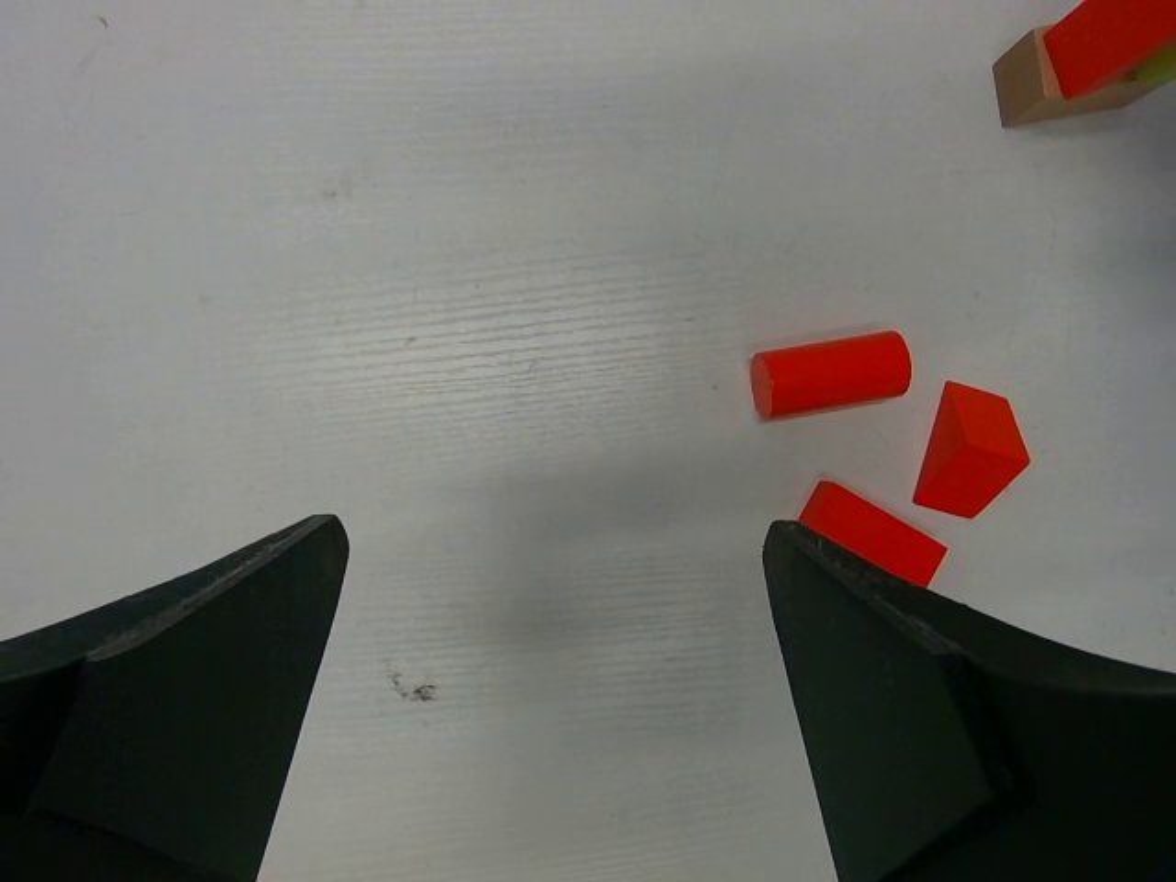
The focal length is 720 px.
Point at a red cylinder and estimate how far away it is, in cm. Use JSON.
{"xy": [848, 372], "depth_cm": 24.4}
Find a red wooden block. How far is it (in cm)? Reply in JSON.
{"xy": [978, 454], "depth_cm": 24.7}
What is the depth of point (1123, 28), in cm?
21.5
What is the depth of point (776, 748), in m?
0.270
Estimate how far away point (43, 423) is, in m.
0.258
